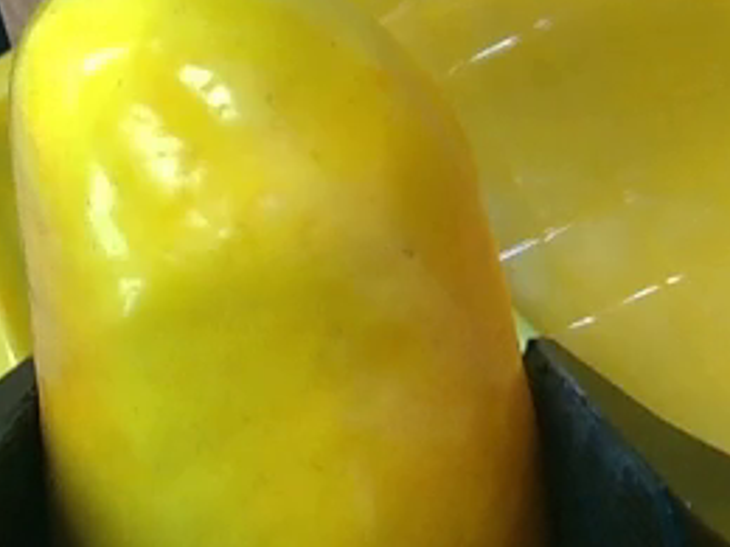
The camera's distance to point column 445, row 270 comes out to 10.7 centimetres.
Point column 178, row 96 is at a depth of 9.6 centimetres.
Of point column 585, row 150 and the oval fruit near column 251, row 231, the camera is closer to the oval fruit near column 251, row 231.
The distance from the camera to the tray near column 711, row 116 is 31.2 centimetres.
The distance between the lens and point column 540, row 374 is 13.7 centimetres.
From the viewpoint of this photo, point column 169, row 509 is 10.1 centimetres away.
